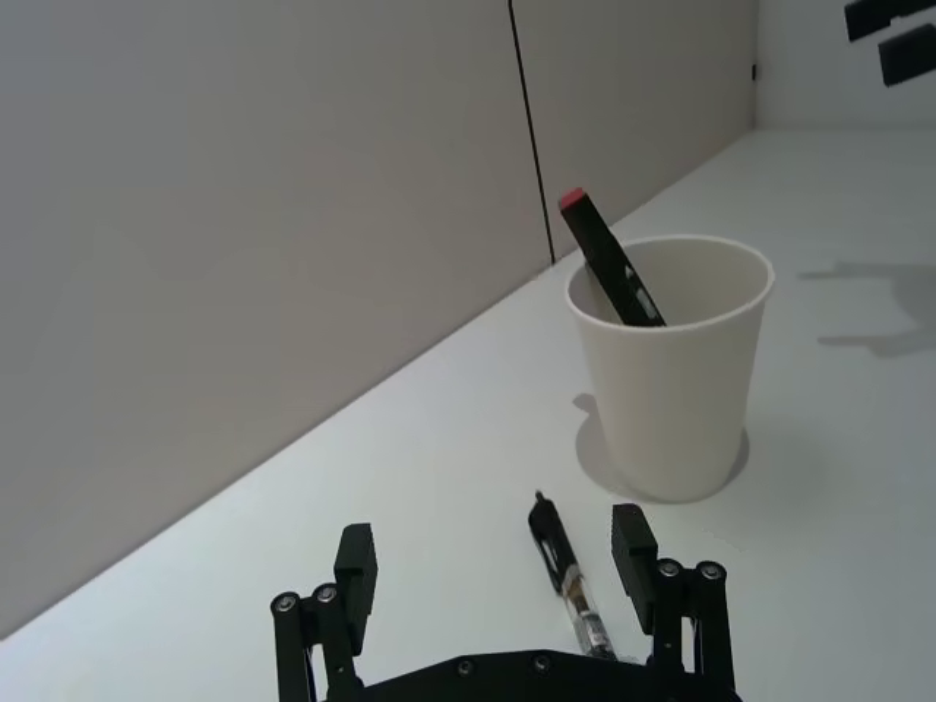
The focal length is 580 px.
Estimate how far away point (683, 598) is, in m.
0.150
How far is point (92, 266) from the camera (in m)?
0.300
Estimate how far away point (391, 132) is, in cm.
39.8
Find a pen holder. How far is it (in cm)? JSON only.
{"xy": [670, 383], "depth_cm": 23.6}
